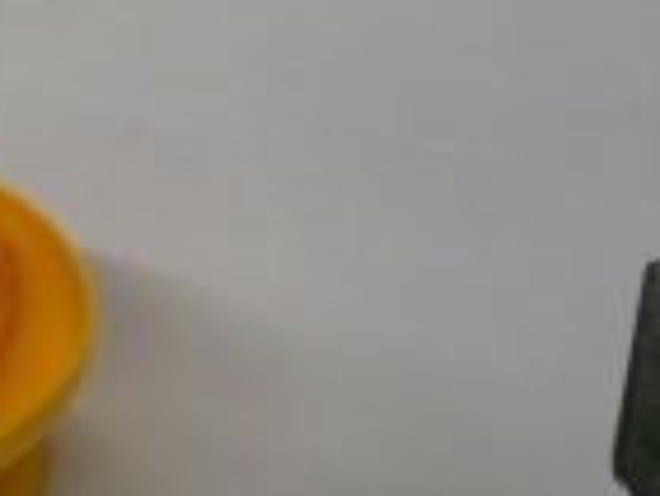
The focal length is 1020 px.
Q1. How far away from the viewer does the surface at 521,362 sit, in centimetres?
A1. The camera is 23.2 cm from the surface at 521,362.

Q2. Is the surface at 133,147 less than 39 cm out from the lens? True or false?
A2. true

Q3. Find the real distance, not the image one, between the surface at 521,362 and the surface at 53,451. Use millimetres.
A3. ~105 mm

